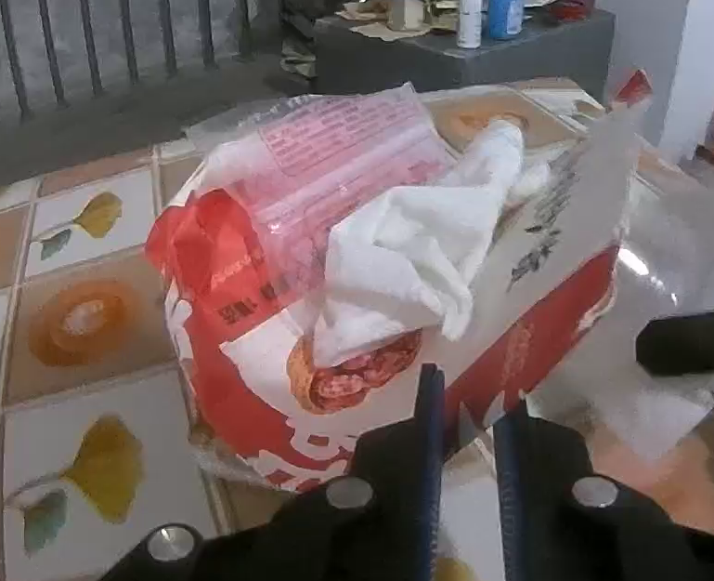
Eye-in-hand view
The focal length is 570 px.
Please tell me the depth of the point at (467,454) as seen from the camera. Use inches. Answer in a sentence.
The point at (467,454) sits 7.8 inches from the camera.
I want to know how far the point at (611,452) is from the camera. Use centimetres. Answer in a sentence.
In this image, the depth of the point at (611,452) is roughly 19.2 centimetres.
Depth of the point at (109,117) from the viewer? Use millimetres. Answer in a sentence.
The camera sees the point at (109,117) at a depth of 1687 millimetres.
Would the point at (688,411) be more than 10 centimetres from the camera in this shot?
Yes.
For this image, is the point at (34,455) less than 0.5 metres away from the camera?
Yes.
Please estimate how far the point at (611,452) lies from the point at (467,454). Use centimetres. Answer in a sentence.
The straight-line distance between the point at (611,452) and the point at (467,454) is 5.4 centimetres.
